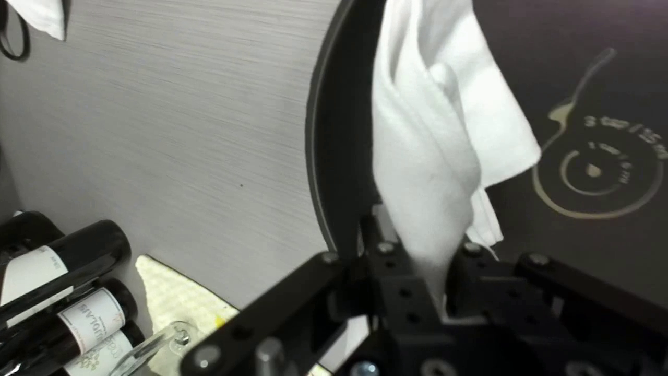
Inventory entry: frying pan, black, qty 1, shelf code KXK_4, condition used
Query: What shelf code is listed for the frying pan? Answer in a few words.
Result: Shelf code KXK_4
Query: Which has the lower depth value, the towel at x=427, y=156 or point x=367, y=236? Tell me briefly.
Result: The towel at x=427, y=156 is nearer.
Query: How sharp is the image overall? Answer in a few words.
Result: Slightly soft and grainy
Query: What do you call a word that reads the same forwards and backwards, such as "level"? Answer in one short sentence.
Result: It is called a palindrome.
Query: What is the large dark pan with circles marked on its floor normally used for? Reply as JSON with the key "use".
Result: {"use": "cooking food"}
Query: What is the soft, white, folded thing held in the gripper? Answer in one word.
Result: Cloth
